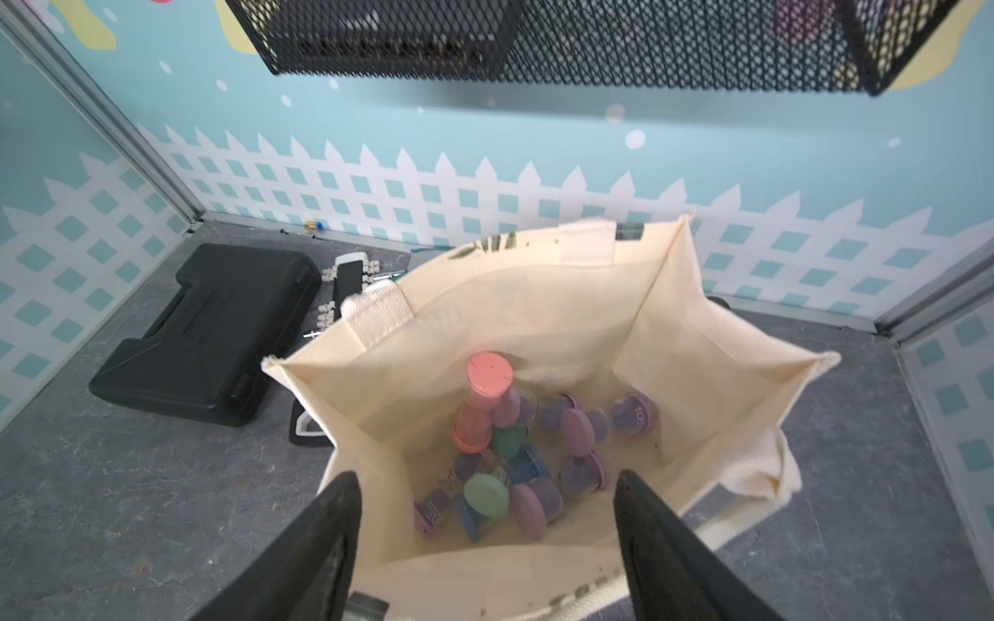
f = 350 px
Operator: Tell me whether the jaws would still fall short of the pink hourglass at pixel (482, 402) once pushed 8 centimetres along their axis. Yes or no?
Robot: yes
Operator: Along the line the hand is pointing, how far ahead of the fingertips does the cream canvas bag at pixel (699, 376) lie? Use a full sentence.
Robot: Depth-wise, along the approach, the cream canvas bag at pixel (699, 376) lies in front of the fingers by 140 millimetres.
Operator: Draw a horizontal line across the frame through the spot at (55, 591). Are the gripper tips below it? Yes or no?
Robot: No.
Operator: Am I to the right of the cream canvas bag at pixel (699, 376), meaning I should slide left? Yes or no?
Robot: no
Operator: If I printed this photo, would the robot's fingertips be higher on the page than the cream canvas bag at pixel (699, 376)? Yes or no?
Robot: No.
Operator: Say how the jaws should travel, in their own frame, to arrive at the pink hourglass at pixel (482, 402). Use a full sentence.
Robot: In the gripper's own frame, the offset from the fingertips to the pink hourglass at pixel (482, 402) is 9 millimetres left, 136 millimetres down and 190 millimetres forward.
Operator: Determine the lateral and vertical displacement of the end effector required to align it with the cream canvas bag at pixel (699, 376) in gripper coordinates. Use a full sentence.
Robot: The alignment correction needed for the cream canvas bag at pixel (699, 376) in the gripper's own frame is 149 millimetres right and 68 millimetres down.
